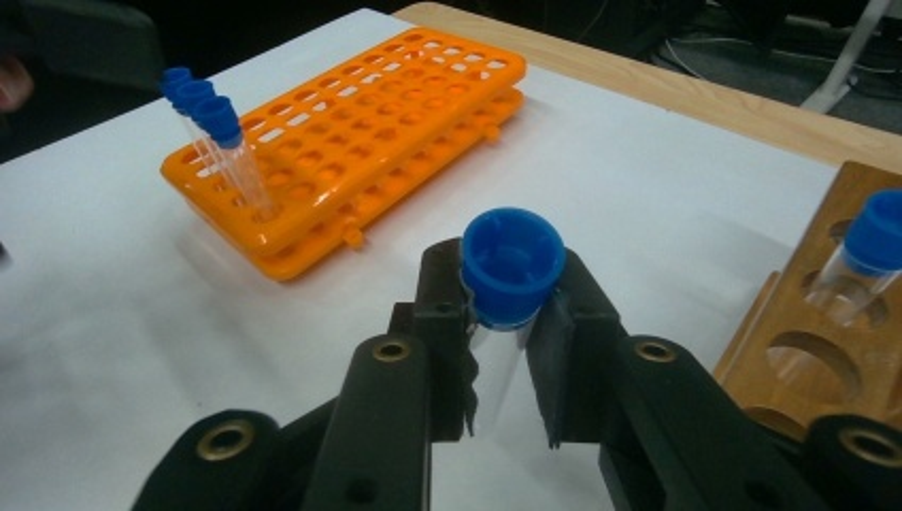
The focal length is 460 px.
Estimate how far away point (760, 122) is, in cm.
37.7
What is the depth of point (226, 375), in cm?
24.3
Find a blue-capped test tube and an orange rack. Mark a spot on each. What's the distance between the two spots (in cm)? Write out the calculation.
Blue-capped test tube: pixel (213, 113), depth ≈ 20.1 cm
Orange rack: pixel (364, 130), depth ≈ 29.9 cm
Gap across the image ≈ 5.1 cm
Depth gap = 29.9 - 20.1 = 9.8 cm
Distance = sqrt(gap across the image^2 + depth gap^2) = sqrt(5.1^2 + 9.8^2) = 11.0 cm
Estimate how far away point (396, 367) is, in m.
0.066
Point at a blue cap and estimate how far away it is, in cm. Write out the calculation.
Position in the image: (511, 248)
Opposite edges: (513, 209), (513, 328)
Span in the image = 328 - 209 = 119 px
True span ≈ 2.3 cm
Depth = focal length * true span / span in the image = 460 * 2.3 / 119 = 8.9 cm
